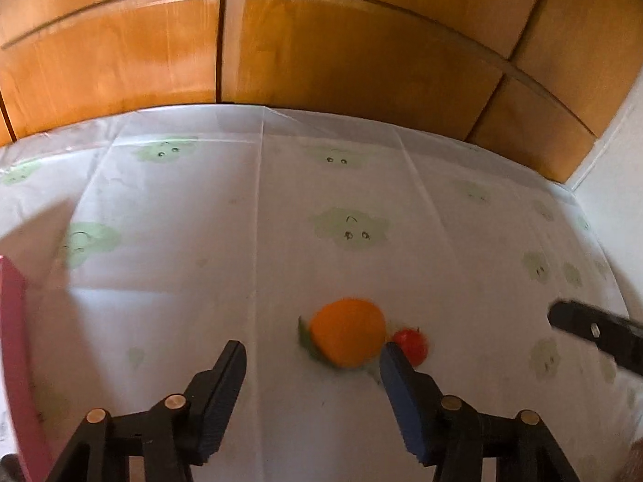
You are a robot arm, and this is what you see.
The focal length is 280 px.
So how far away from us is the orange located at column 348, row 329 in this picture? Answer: It's roughly 0.14 meters from the lens.
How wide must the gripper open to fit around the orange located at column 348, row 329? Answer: 0.04 meters, roughly.
